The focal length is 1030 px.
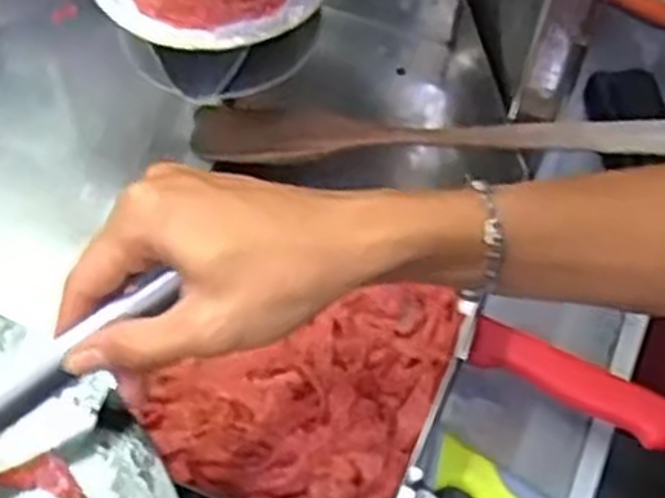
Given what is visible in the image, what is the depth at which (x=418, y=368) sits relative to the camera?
0.565 metres

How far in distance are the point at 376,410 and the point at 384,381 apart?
0.75 inches

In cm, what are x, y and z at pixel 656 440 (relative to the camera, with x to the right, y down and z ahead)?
(18.5, 10.9, 59.2)

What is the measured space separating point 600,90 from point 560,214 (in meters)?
0.338

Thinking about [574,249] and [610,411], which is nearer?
[574,249]

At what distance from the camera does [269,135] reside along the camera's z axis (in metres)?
0.642

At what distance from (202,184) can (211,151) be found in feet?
0.771

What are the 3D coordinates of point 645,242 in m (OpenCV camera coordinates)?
(0.131, -0.003, 0.435)

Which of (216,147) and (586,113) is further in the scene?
(586,113)

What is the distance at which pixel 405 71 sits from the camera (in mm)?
730

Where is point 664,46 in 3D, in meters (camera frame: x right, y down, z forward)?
(0.251, -0.153, 0.782)

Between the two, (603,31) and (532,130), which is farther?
(603,31)

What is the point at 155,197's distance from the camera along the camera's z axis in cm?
40.0

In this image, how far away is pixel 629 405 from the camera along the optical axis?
59.5cm

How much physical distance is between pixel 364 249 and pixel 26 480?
18.9 cm

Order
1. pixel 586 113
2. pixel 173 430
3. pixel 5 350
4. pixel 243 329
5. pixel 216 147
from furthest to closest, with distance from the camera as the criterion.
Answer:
pixel 586 113 → pixel 216 147 → pixel 173 430 → pixel 5 350 → pixel 243 329

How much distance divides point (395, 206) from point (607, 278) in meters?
0.099

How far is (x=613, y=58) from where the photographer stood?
782mm

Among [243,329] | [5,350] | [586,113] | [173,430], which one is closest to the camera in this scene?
[243,329]

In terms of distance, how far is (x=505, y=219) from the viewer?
1.379 ft

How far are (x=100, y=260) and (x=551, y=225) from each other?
186mm

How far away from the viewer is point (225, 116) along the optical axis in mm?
637

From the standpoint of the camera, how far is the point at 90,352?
16.60 inches
